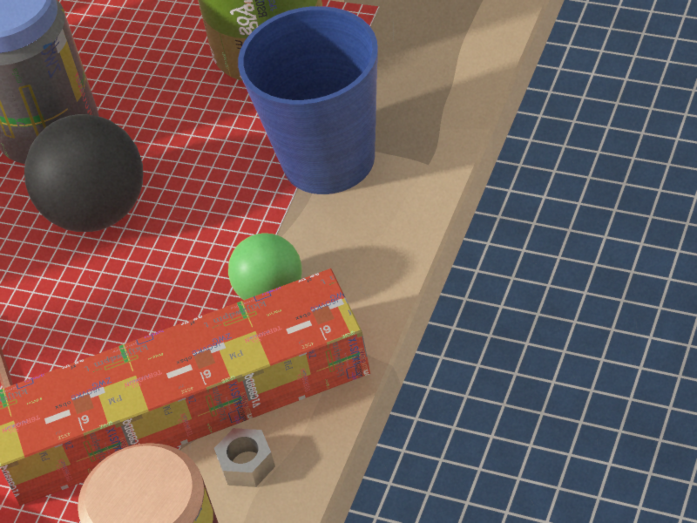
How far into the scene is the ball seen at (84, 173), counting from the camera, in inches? Approximately 37.1 in
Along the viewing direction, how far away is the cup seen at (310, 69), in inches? Approximately 38.9 in
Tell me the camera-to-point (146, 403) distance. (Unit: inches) Approximately 33.8 in
